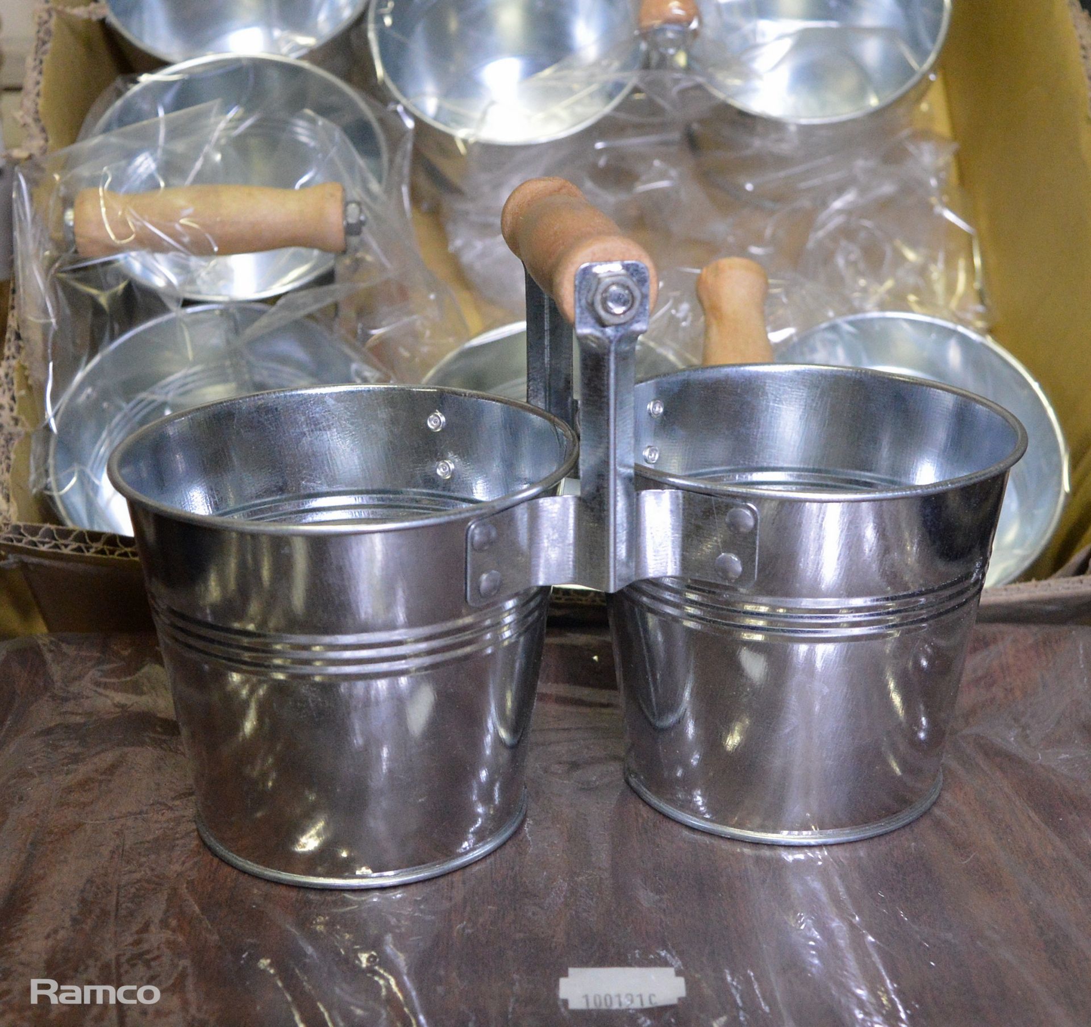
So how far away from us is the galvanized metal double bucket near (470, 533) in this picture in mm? 473
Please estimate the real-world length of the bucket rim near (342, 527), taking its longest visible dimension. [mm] 118
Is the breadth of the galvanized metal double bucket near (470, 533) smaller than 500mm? yep
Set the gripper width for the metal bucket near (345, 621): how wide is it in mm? 132
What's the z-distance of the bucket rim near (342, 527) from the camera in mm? 463
